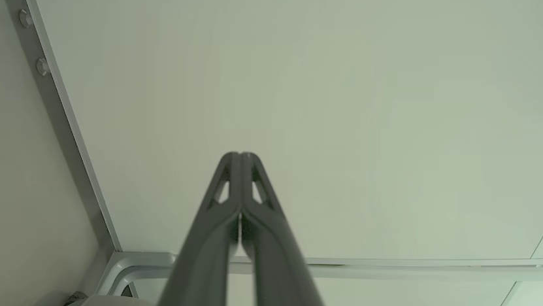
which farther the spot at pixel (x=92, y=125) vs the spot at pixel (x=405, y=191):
the spot at pixel (x=405, y=191)
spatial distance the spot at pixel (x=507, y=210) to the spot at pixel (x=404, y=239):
0.23 m
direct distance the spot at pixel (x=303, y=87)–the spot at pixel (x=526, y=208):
0.60 m
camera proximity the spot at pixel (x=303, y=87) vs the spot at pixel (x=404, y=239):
the spot at pixel (x=303, y=87)
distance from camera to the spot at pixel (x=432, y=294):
0.95 m
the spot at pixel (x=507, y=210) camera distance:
0.78 m
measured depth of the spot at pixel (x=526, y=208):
0.78 m
